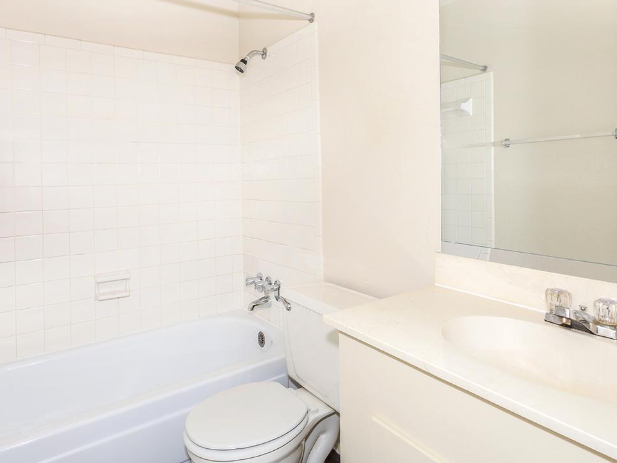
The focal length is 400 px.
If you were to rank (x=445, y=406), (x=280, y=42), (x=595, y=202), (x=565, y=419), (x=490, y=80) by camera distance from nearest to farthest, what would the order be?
(x=565, y=419), (x=445, y=406), (x=595, y=202), (x=490, y=80), (x=280, y=42)

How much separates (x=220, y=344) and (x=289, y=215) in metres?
0.93

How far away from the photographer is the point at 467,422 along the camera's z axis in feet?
2.43

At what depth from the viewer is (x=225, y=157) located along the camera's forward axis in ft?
8.66

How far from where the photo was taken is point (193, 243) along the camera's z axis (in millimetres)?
2570

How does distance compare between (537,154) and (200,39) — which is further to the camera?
(200,39)

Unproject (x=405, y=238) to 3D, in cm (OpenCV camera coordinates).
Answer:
(36, 3, 148)

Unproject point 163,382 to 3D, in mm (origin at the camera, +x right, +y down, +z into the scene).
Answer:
(-787, 825, 2300)

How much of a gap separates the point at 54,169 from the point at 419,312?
6.57 ft

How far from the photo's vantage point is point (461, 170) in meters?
1.29

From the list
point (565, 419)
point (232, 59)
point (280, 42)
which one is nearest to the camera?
point (565, 419)

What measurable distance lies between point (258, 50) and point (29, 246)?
160cm

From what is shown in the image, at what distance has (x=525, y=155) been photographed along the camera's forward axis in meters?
1.13

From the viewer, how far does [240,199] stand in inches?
106

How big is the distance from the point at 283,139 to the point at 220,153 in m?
0.61

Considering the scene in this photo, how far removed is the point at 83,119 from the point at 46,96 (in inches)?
7.2

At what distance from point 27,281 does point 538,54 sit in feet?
7.93

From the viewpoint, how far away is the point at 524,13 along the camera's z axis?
1.12 m

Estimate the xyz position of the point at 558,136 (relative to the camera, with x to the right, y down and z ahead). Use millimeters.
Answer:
(672, -254, 1035)

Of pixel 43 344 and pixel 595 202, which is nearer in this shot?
pixel 595 202

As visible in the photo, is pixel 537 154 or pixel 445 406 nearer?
pixel 445 406

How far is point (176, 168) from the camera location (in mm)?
2494

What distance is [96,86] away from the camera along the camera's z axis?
225 centimetres
